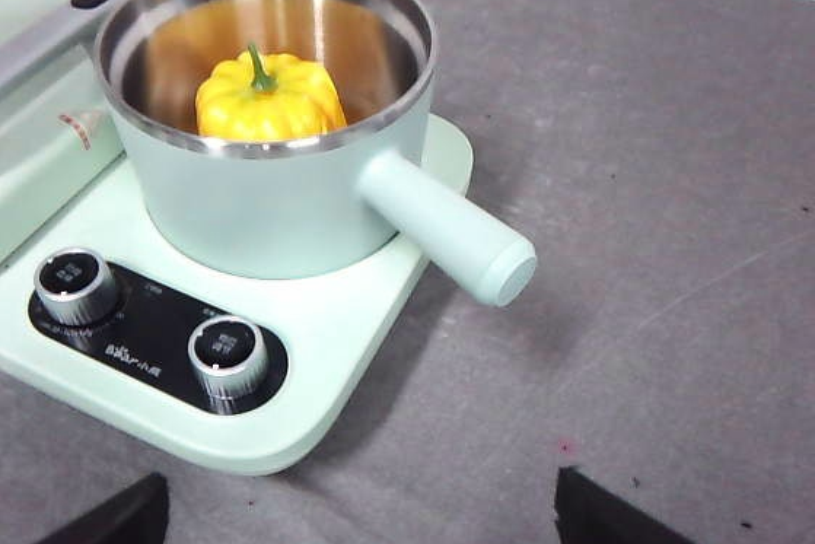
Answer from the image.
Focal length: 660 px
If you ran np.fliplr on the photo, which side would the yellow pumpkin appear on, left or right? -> Right
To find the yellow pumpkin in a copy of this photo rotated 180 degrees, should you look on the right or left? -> Right
